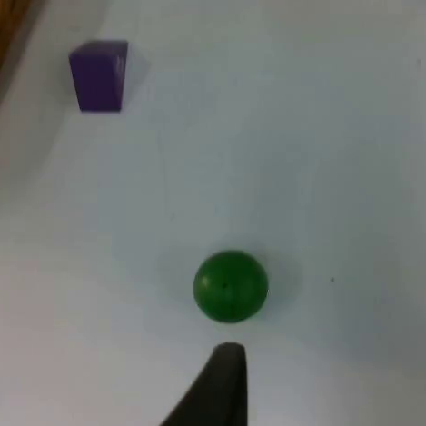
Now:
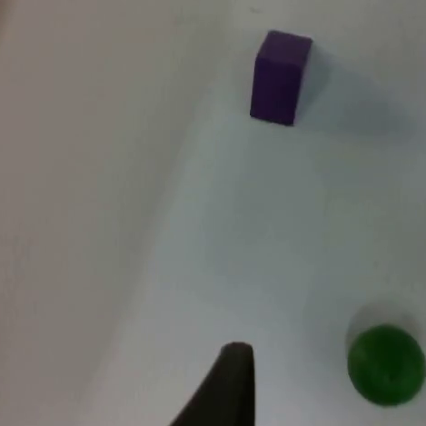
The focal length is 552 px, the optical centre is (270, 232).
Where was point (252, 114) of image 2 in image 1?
[81, 109]
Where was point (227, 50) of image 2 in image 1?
[54, 64]
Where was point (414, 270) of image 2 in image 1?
[252, 208]
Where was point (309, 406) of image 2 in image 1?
[177, 355]
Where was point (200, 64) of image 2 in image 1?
[32, 80]
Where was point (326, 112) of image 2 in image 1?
[149, 94]
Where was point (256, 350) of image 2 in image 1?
[119, 314]
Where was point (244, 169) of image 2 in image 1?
[84, 157]
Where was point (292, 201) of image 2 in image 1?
[131, 174]
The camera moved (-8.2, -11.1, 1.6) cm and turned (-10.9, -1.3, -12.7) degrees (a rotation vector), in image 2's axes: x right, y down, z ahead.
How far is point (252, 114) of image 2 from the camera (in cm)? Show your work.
Match in image 1: (81, 109)
Lens distortion: small
Corrected for the turn = (81, 109) rotated by (10.9, 1.3, 12.7) degrees = (128, -46)
Parallax in y = -46 - 114 = -160 px
Pixels from centre = -46 - 232 = -278 px
Depth = (focal length × move down - pixels from centre × move ahead) / parallax = (552 × (-11.1) - (-278) × 1.6) / (-160) = (-6127.2 - (-444.8)) / (-160) = -5682.4 / (-160) = 35.5 cm
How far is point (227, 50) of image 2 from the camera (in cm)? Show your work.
Match in image 1: (54, 64)
Lens distortion: small
Corrected for the turn = (54, 64) rotated by (10.9, 1.3, 12.7) degrees = (107, -104)
Parallax in y = -104 - 50 = -154 px
Pixels from centre = -104 - 232 = -336 px
Depth = (focal length × move down - pixels from centre × move ahead) / parallax = (552 × (-11.1) - (-336) × 1.6) / (-154) = (-6127.2 - (-537.6)) / (-154) = -5589.6 / (-154) = 36.3 cm
